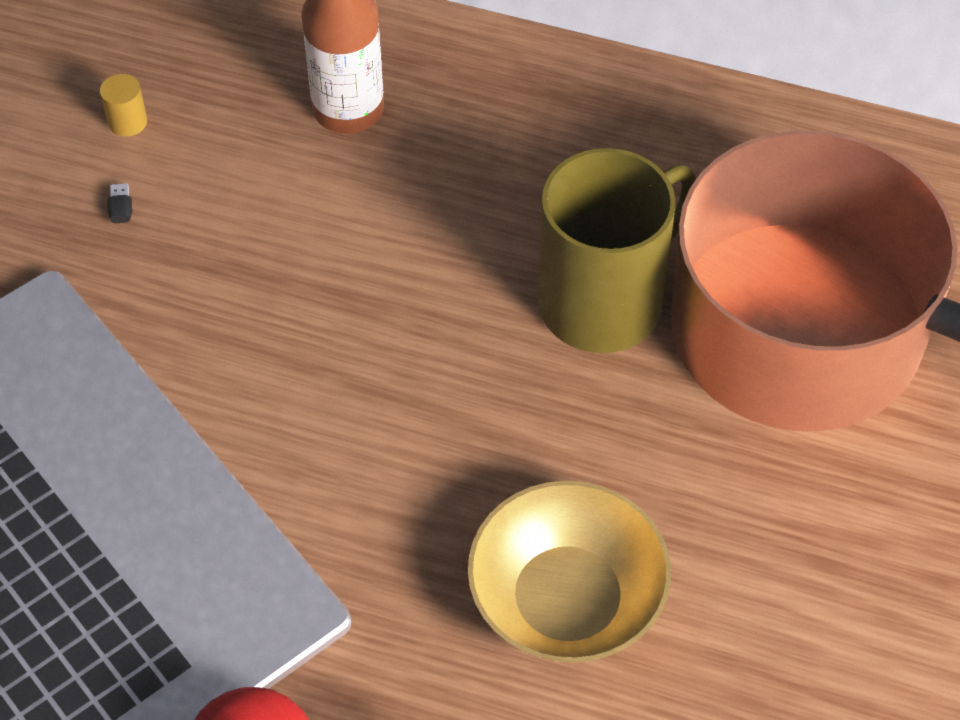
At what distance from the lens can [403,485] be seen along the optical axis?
1.198 m

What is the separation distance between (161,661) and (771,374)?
40.1 centimetres

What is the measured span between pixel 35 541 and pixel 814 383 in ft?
1.575

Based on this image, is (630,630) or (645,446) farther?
(645,446)

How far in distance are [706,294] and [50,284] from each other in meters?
0.433

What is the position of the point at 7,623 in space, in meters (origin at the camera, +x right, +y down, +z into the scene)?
(-0.277, 0.155, 1.132)

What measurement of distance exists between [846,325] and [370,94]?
361 millimetres

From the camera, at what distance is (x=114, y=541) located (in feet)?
3.815

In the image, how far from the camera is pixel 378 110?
1.356 m

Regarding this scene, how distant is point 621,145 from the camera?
1.349 metres

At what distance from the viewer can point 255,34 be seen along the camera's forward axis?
1.409 meters

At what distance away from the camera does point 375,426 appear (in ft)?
4.008

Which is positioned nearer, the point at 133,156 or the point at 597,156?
the point at 597,156

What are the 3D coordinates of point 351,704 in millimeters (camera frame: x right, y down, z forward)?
(-74, 199, 1117)

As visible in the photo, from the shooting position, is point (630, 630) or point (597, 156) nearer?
point (630, 630)

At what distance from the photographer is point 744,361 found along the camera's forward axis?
1.175m

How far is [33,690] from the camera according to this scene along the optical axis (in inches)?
43.63

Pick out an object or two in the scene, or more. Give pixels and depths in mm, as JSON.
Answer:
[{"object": "cylinder", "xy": [123, 105], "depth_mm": 1329}, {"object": "pot", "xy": [811, 279], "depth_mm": 1279}]
